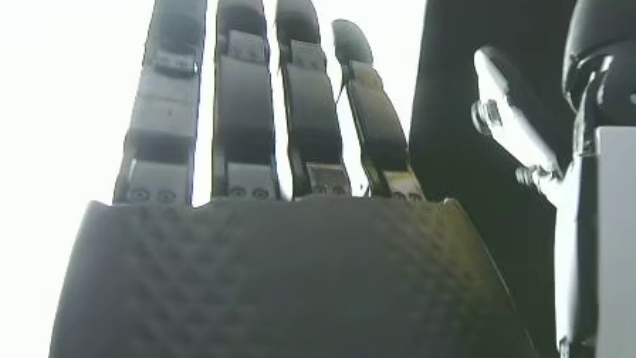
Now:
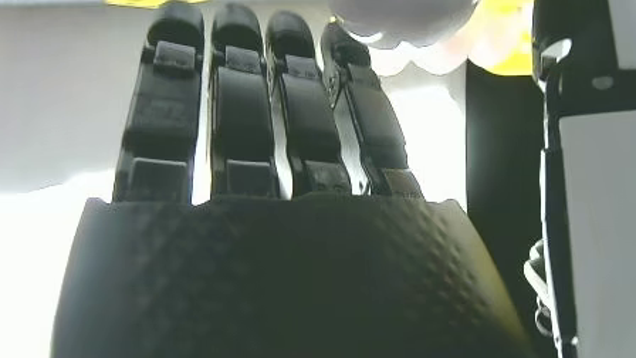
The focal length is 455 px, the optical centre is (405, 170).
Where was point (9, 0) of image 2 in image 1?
out of view
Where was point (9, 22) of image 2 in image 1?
out of view
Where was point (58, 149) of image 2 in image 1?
out of view
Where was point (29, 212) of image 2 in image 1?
out of view
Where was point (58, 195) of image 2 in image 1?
out of view
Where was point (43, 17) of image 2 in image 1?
out of view
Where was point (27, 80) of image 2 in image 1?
out of view
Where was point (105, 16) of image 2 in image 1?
out of view
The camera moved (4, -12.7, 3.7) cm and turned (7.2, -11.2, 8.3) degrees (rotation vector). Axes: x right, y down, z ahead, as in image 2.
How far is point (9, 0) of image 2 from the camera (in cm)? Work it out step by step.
In image 1: out of view, so can't triangulate
Estimated depth: about 26.4 cm
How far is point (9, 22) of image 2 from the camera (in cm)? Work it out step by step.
In image 1: out of view, so can't triangulate
Estimated depth: about 28.5 cm
